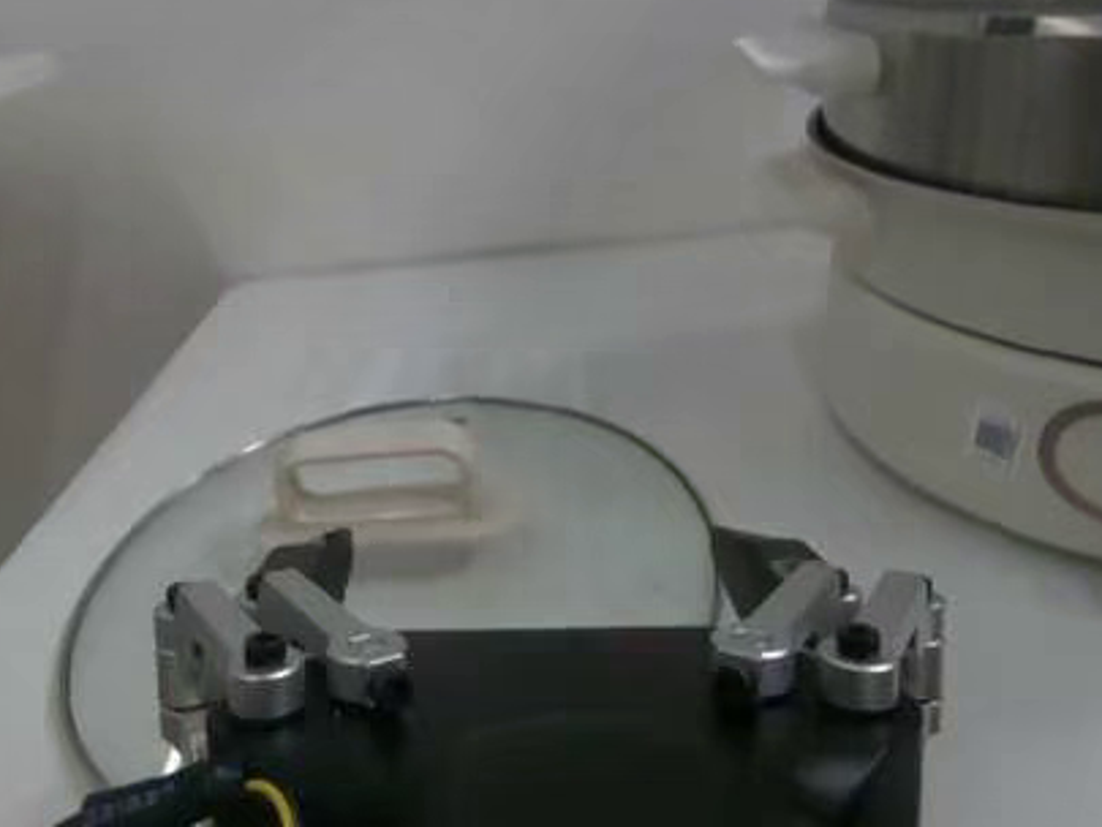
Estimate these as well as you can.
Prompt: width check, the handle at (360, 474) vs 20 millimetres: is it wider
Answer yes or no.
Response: yes

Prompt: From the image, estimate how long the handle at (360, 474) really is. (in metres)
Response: 0.085 metres

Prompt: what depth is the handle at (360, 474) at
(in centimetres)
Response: 38.5 centimetres

